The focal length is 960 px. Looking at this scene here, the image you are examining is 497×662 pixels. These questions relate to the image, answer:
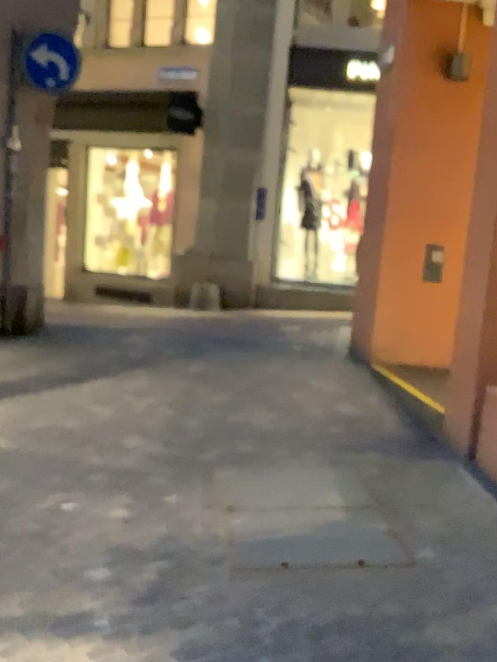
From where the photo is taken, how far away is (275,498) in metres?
4.35

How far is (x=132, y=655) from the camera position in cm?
284

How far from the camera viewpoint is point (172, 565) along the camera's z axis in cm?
357

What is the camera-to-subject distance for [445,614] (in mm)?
3145

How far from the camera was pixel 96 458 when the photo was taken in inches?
196

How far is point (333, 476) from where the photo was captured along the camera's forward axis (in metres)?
4.68

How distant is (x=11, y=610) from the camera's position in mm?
3163

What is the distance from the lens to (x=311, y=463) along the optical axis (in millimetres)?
4877
